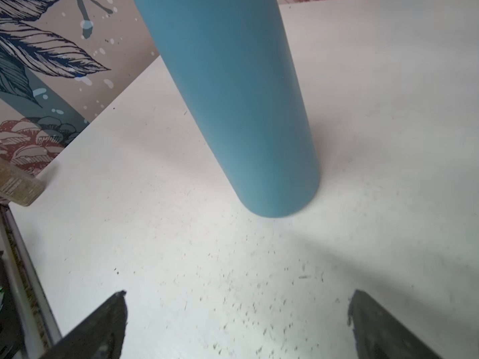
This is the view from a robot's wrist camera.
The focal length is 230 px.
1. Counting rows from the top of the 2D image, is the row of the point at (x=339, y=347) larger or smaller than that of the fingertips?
The row number is larger for the point at (x=339, y=347).
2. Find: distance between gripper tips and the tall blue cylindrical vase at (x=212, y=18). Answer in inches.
4.8 inches from the fingertips.
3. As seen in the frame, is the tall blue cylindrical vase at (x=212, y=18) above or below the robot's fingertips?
In the frame, the tall blue cylindrical vase at (x=212, y=18) is above the robot's fingertips.
